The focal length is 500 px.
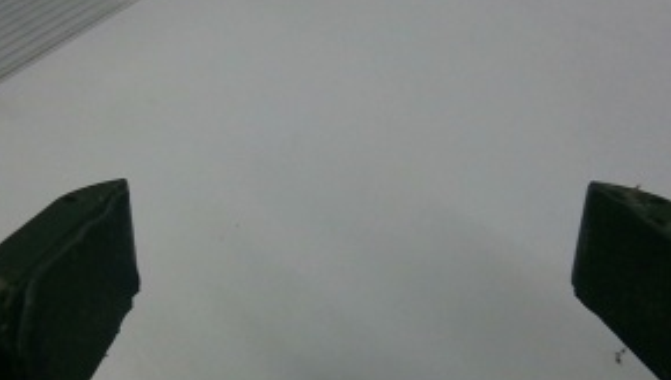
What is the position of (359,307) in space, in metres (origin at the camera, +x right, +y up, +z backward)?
(0.008, -0.039, -0.170)

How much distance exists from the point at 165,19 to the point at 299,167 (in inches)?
5.59

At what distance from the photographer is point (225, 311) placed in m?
0.172

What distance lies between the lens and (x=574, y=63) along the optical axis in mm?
230

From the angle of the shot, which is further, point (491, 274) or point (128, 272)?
point (491, 274)

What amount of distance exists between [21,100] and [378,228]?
19.7cm

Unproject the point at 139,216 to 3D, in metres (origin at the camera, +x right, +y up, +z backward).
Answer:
(-0.079, -0.011, -0.199)

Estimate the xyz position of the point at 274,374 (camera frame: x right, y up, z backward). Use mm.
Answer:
(-19, -58, -159)

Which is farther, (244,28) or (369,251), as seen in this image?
(244,28)

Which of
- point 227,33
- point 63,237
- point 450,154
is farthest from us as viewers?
point 227,33

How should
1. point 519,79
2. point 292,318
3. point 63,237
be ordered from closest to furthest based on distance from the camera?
1. point 63,237
2. point 292,318
3. point 519,79

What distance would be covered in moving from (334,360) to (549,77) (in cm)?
15.5

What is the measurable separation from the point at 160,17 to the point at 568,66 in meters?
0.218

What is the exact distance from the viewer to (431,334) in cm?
16.2

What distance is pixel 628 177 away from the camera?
7.55 inches

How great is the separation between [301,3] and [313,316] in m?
0.183

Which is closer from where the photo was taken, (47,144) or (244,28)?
(47,144)

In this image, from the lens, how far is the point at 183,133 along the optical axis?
8.89 inches

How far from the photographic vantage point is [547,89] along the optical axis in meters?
0.222

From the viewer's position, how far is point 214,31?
0.889 ft

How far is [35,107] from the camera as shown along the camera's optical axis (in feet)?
0.803

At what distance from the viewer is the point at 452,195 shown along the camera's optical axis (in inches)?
7.60

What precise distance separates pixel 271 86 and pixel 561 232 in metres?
0.140
